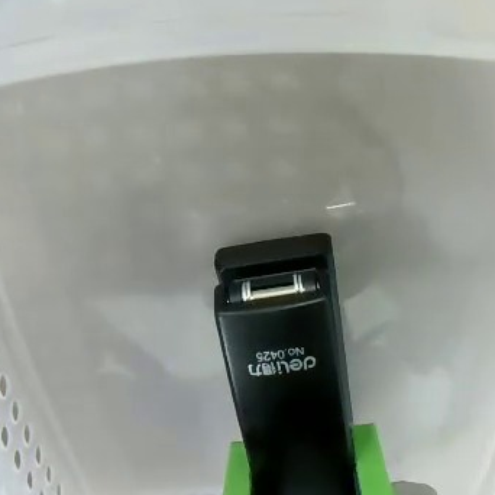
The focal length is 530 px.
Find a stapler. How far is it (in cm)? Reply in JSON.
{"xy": [290, 426], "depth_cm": 12.7}
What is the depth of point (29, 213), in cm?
13.2
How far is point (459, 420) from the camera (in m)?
0.20
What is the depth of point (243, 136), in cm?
12.7
